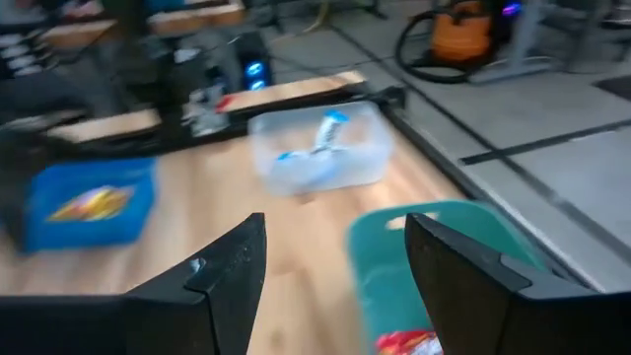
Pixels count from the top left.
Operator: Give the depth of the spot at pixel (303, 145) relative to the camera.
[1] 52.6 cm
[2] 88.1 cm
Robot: [1]
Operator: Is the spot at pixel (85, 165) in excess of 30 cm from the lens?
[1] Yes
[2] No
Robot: [1]
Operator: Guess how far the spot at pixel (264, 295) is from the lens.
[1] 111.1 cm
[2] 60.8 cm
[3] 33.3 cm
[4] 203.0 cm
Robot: [3]
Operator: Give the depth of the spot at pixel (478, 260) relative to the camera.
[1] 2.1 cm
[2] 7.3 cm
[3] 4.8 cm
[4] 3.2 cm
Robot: [2]
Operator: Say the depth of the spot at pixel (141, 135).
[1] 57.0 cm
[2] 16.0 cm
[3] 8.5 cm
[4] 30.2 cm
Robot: [1]
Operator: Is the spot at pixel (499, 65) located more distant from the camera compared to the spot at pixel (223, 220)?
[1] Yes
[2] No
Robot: [1]
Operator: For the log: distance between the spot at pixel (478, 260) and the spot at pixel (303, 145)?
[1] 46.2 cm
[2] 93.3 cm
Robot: [1]
